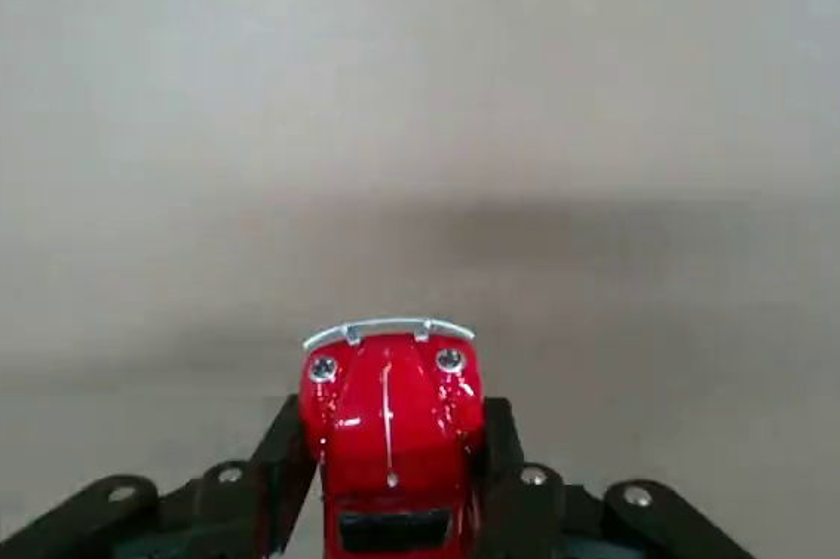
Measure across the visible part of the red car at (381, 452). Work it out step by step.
Actual span ≈ 3.8 cm
Endpoints: (312, 452), (474, 452)
Apparent span = 474 - 312 = 162 px
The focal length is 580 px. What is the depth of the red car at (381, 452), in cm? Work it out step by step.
Distance from the camera = focal length * actual span / apparent span = 580 * 3.8 / 162 = 13.6 cm
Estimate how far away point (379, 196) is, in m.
0.237
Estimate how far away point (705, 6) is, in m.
0.225
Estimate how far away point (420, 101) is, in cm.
23.1
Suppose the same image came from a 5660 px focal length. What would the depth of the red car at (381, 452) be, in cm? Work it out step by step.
Distance from the camera = focal length * actual span / apparent span = 5660 * 3.8 / 162 = 132.8 cm
